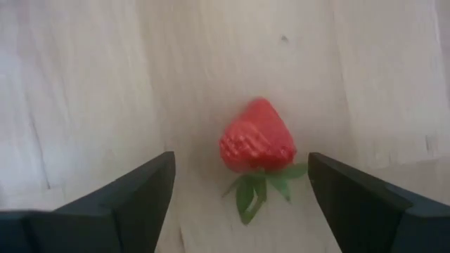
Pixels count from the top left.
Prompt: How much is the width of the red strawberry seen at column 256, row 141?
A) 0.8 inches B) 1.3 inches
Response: B

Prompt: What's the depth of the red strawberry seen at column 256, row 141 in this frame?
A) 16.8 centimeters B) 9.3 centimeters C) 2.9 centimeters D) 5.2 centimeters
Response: B

